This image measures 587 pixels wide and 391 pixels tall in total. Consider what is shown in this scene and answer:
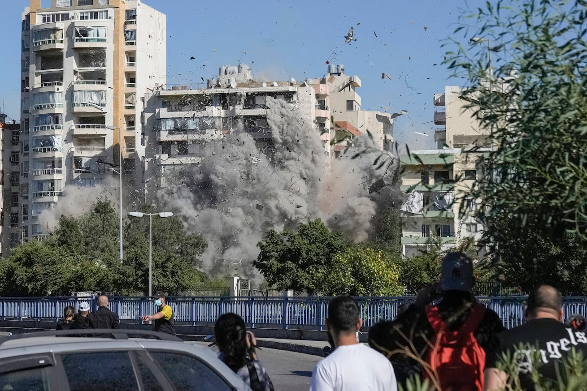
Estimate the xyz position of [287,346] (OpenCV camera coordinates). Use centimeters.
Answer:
(-17, 432, 2352)

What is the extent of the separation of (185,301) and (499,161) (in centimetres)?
2627

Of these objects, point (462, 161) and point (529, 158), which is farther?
point (462, 161)

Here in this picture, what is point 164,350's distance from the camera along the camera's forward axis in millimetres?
4328

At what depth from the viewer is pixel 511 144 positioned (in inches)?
177

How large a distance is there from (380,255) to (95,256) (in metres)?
31.2

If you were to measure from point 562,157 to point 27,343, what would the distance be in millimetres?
2742

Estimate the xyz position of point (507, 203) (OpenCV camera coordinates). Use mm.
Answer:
(1124, 42, 4306)

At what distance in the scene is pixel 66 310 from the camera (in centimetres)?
1437

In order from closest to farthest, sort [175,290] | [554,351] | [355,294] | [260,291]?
[554,351] → [355,294] → [260,291] → [175,290]

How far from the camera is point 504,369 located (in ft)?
10.8

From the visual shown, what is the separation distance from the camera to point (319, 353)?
22.0 meters

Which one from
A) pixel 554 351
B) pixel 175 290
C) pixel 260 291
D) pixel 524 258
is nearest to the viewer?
pixel 554 351

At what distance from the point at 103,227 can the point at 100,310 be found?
2294 inches

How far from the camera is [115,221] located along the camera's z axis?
72.5 meters

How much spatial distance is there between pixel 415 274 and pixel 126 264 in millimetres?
16092

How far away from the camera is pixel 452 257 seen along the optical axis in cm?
447

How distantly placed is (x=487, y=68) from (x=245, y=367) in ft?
8.35

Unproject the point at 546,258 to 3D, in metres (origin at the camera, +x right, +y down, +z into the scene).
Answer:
(1.57, 0.39, 5.08)

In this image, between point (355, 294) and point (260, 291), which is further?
point (260, 291)

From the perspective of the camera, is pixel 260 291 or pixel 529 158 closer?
pixel 529 158

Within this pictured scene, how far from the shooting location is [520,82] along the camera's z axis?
4.45 metres

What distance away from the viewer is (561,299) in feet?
14.2
